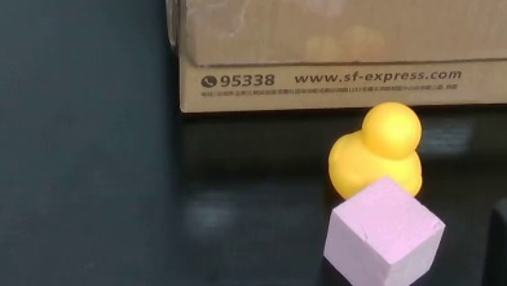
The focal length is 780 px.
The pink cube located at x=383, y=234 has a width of 4.9 cm.
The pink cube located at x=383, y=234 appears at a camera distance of 34.4 cm.
